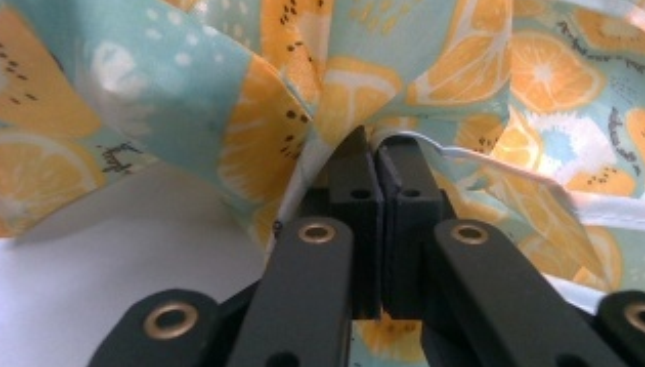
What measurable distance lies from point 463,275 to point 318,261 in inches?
0.86

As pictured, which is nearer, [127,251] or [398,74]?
[398,74]

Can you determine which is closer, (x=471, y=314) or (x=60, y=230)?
(x=471, y=314)

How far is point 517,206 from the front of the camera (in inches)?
5.56

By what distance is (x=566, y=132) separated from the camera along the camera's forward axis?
187mm

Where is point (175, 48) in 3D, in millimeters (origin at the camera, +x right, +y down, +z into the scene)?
(-28, -25, 84)

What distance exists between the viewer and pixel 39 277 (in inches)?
5.89

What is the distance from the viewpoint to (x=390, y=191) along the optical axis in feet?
0.290

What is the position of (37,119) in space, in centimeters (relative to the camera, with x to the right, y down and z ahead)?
(-6.4, -1.4, 10.2)

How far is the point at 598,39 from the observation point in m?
0.203

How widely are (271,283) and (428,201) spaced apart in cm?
3.5

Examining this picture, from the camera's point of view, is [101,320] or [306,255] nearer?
[306,255]

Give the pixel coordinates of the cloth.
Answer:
(355, 62)

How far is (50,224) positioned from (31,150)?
53 mm

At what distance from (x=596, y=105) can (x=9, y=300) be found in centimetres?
24.0

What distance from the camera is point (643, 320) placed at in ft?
0.194

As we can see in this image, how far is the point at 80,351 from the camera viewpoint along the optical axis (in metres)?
0.140

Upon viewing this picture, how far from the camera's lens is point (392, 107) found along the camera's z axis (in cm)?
10.7
